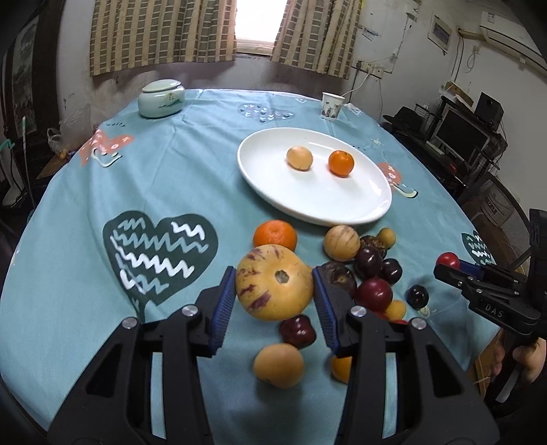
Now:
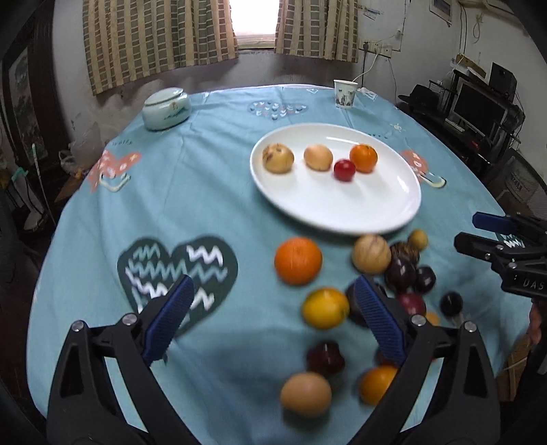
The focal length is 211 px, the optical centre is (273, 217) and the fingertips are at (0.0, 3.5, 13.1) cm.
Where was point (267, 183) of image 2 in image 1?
[251, 173]
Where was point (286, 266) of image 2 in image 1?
[263, 243]
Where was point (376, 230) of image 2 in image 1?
[347, 221]
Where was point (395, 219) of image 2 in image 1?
[366, 215]
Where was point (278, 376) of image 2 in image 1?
[252, 346]
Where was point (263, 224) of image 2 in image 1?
[244, 208]
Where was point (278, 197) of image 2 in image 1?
[261, 185]
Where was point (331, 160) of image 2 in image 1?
[311, 161]
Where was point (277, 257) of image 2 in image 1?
[255, 235]
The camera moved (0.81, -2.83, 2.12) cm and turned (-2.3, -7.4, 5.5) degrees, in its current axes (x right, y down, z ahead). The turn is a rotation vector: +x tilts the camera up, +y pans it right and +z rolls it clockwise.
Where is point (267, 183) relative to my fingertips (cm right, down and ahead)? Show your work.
Same point in image 1: (251, 173)
Lens distortion: small
With the camera's turn undone = (251, 173) rotated by (2.3, 7.4, -5.5) degrees = (274, 165)
Shift in y = 165 - 183 = -18 px
Pixels from centre = 165 - 217 = -52 px
Depth = (focal length · move down - pixels from centre · move ahead) / shift = (211 · (-2.83) - (-52) · 2.12) / (-18) = (-597.13 - (-110.24)) / (-18) = -486.89 / (-18) = 27.0 cm
Right of the camera = (x - centre x) · depth / focal length = (267 - 273) · 27.0 / 211 = -0.8 cm
Down from the camera = (y - centre y) · depth / focal length = (183 - 217) · 27.0 / 211 = -4.4 cm
Offset = (right, down, depth) - fingertips = (-0.8, -4.4, 27.0) - (0.0, 3.5, 13.1) = (-0.8, -7.9, 13.9) cm
Between the fingers? no
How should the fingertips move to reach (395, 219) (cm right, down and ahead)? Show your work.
Same point in image 1: (366, 215)
Lens distortion: large, but it has little effect on this depth
With the camera's turn undone = (366, 215) rotated by (2.3, 7.4, -5.5) degrees = (400, 195)
Shift in y = 195 - 219 = -24 px
Pixels from centre = 195 - 217 = -22 px
Depth = (focal length · move down - pixels from centre · move ahead) / shift = (211 · (-2.83) - (-22) · 2.12) / (-24) = (-597.13 - (-46.64)) / (-24) = -550.49 / (-24) = 22.9 cm
Right of the camera ≈ 15.1 cm
Down from the camera ≈ 0.3 cm
Offset = (right, down, depth) - fingertips = (15.1, 0.3, 22.9) - (0.0, 3.5, 13.1) = (15.1, -3.2, 9.8) cm
Between the fingers? no
